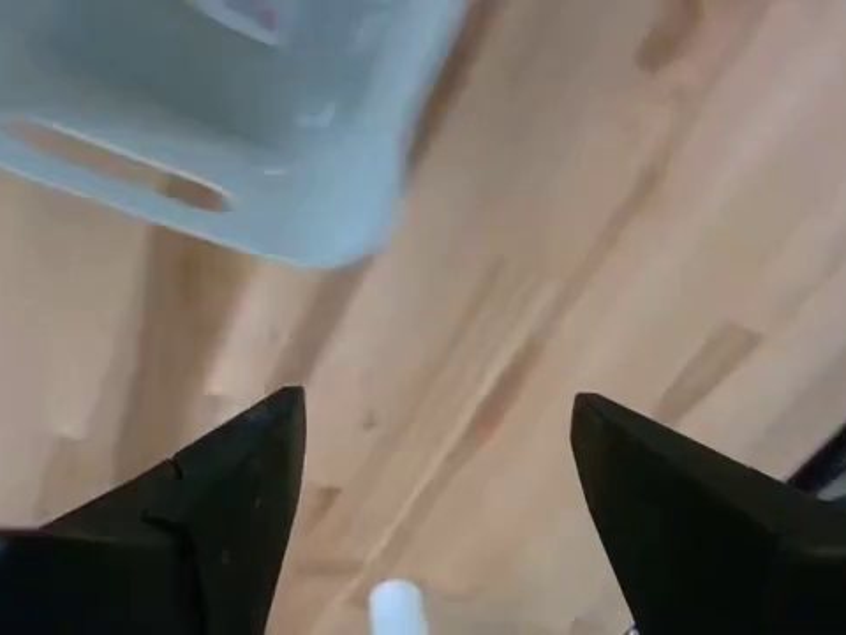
If you want to line up with the basket at (x=268, y=133), is it a left or a right move? I'm going with left.
How far does the TCP still need to travel forward to reach the level of the basket at (x=268, y=133), in meters? The basket at (x=268, y=133) is 0.115 m ahead.
